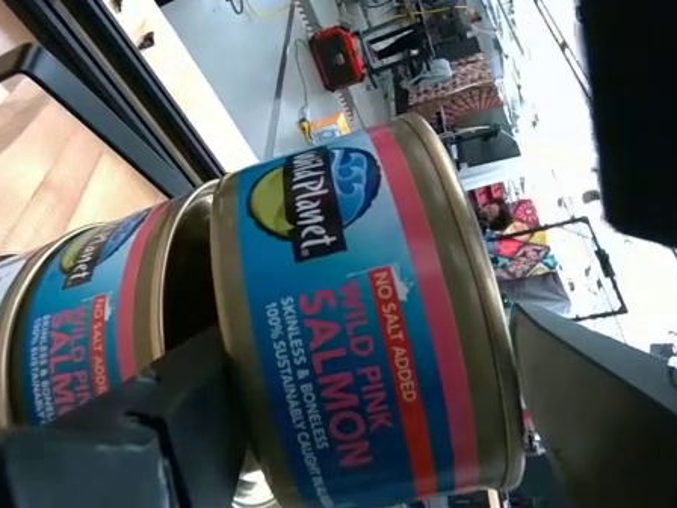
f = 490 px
[INFO] range the gold-lidded blue-and-red salmon can near (x=349, y=278) to the surface at (x=479, y=410): 32 millimeters
[INFO] the surface at (x=496, y=114) camera depth: 4217 millimeters
[INFO] the surface at (x=352, y=436) z distance from camera: 87 millimeters
[INFO] more remote of the surface at (x=268, y=319) and the surface at (x=478, y=79): The surface at (x=478, y=79)
[INFO] camera depth of the gold-lidded blue-and-red salmon can near (x=349, y=278): 86 millimeters
[INFO] range to the surface at (x=479, y=410): 87 millimeters
[INFO] est. distance the surface at (x=396, y=177) to the surface at (x=268, y=319): 35 millimeters
[INFO] estimated 3D distance, the surface at (x=496, y=114) to the surface at (x=478, y=79): 401 millimeters
